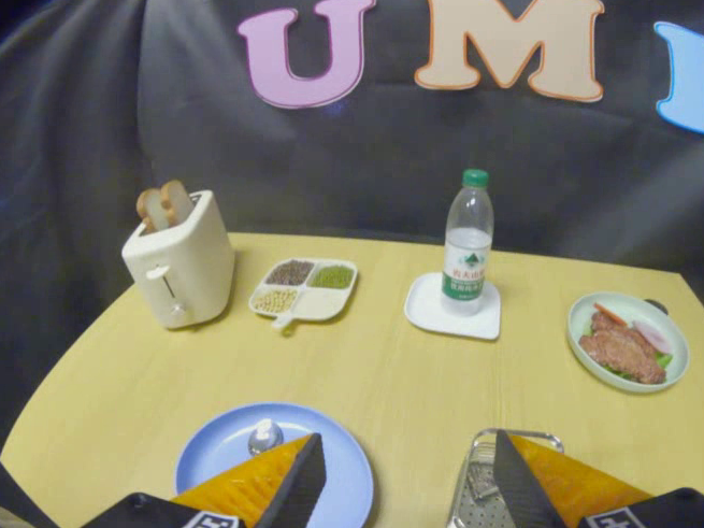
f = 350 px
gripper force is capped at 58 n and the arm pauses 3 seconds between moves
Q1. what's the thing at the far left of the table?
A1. a white toaster with bread in it

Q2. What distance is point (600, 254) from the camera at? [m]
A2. 0.609 m

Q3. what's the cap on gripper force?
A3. 58 n

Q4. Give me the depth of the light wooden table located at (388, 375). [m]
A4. 0.411 m

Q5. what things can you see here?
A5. a toaster with bread, a divided dish of beans and grains, a water bottle on a white tray, a plate of meat, a blue plate with a spoon, a metal basket and some big letters on a dark backdrop.

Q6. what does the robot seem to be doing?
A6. handling tableware, maybe moving a spoon

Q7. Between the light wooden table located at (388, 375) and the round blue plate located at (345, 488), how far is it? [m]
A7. 0.174 m

